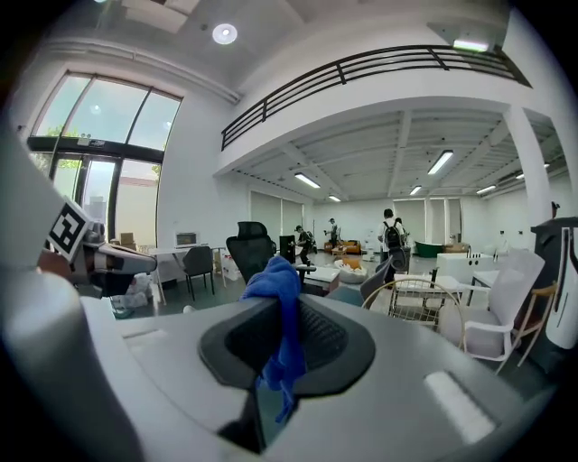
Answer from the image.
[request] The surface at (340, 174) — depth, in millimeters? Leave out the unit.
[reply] 3629
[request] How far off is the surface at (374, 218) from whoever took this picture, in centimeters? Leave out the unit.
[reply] 493.5
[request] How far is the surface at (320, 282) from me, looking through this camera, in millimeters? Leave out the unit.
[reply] 1448
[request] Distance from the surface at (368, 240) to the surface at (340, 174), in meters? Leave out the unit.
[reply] 2.976
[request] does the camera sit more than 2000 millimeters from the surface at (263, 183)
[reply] yes
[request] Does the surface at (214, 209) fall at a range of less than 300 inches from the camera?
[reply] yes
